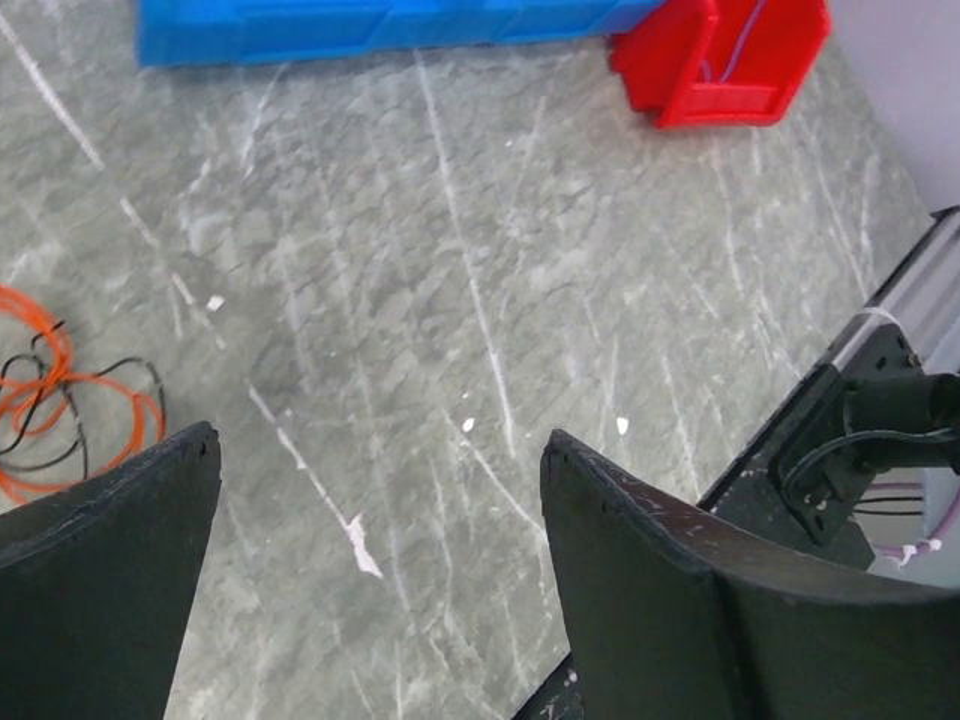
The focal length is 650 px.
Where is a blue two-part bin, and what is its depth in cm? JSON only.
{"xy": [194, 30], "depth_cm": 26.5}
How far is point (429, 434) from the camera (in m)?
0.335
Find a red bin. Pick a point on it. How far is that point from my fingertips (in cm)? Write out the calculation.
Where the fingertips would meet: pixel (379, 440), depth ≈ 14.9 cm
Red bin: pixel (675, 66), depth ≈ 39.4 cm
Ahead = object depth - fingertip depth = 39.4 - 14.9 = 24.5 cm
Right of the fingertips ≈ 17.1 cm
Down from the fingertips ≈ -20.0 cm
Straight-line distance = √(ahead² + right² + down²) = √(24.5² + 17.1² + (-20.0)²) = 36.0 cm
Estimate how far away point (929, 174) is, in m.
0.598
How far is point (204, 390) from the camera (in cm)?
29.1
